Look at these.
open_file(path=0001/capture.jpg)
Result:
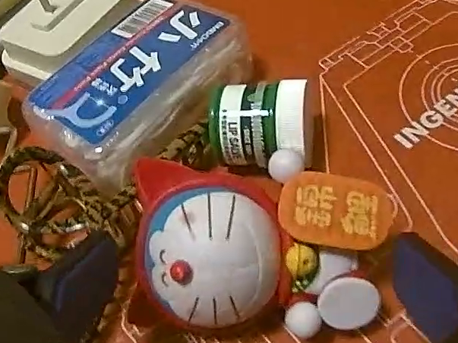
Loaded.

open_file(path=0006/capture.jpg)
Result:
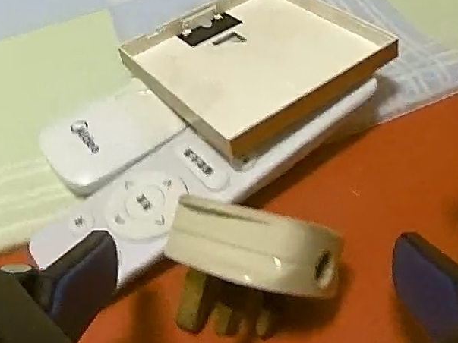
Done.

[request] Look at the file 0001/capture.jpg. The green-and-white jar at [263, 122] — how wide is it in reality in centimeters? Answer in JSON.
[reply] {"estimate_cm": 3.5}
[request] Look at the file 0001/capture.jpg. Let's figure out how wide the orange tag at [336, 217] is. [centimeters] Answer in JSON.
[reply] {"estimate_cm": 2.0}
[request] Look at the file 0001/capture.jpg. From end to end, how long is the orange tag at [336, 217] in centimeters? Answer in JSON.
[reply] {"estimate_cm": 3.2}
